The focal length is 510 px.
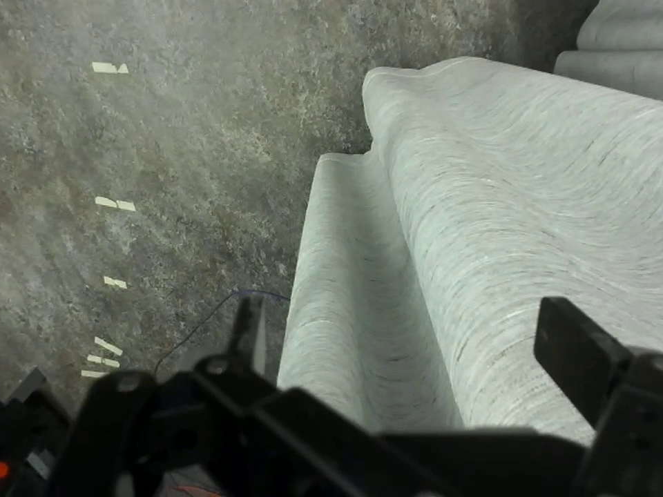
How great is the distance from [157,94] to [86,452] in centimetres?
151.0

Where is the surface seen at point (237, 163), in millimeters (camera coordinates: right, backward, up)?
(-284, -1510, 255)

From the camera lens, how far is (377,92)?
1.054 metres

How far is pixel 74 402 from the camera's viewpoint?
1876 millimetres

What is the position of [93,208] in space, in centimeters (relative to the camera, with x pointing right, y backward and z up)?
(-75.9, -157.4, 12.7)

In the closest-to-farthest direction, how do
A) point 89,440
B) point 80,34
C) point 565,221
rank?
1. point 89,440
2. point 565,221
3. point 80,34

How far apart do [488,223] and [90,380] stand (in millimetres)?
1842

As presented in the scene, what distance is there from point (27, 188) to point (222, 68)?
2.437 ft

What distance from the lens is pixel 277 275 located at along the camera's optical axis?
1640 mm

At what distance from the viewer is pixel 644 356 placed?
0.407 ft

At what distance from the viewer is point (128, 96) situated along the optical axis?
1444mm

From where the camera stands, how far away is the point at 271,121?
4.803ft

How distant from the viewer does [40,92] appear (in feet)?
4.749

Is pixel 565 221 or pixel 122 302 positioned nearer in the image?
pixel 565 221

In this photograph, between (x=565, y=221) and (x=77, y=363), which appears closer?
(x=565, y=221)

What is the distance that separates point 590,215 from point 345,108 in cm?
106.7

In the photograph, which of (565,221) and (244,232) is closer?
(565,221)

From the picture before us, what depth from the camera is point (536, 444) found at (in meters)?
0.095

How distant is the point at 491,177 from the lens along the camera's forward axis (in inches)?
18.80

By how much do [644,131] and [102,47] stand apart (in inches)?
54.45

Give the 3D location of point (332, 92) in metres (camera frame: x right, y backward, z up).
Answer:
(0.002, -1.435, 0.440)

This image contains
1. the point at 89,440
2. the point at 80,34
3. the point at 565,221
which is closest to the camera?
the point at 89,440

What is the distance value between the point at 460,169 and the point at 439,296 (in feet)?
0.608
